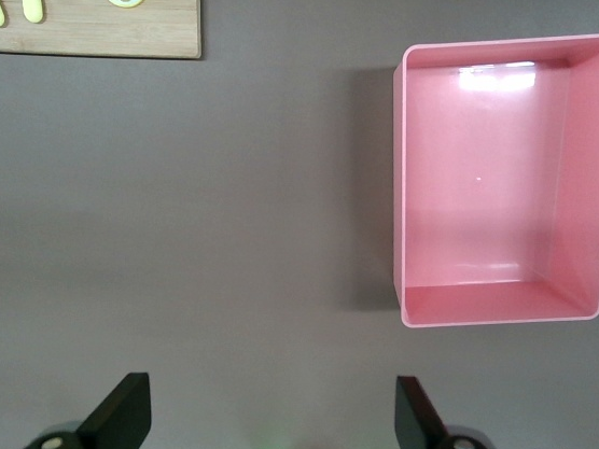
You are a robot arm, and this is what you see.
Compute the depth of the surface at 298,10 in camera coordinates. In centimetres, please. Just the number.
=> 51.1
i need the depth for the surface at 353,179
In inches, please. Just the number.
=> 22.0
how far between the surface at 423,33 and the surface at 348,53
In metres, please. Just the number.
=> 0.095
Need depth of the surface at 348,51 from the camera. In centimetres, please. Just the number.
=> 52.1
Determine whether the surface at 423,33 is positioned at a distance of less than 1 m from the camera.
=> Yep.
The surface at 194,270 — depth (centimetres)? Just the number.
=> 59.6
